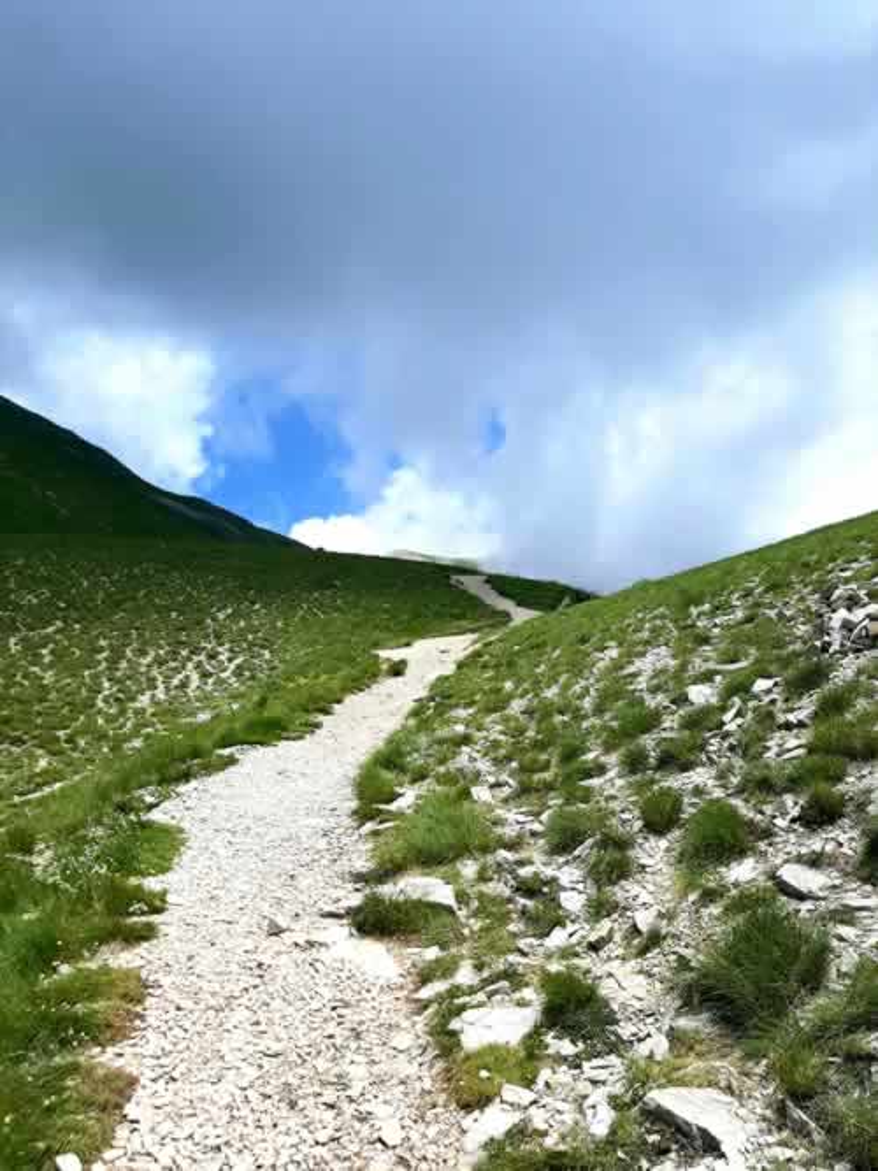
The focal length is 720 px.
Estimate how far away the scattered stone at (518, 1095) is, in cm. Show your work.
Opposite edges: (501, 1090), (534, 1101)
Real size ~ 32.3 cm
Apparent size = sqrt((534 - 501)**2 + (1101 - 1090)**2) = 35 px
Depth = focal length * real size / apparent size = 720 * 32.3 / 35 = 664.5 cm
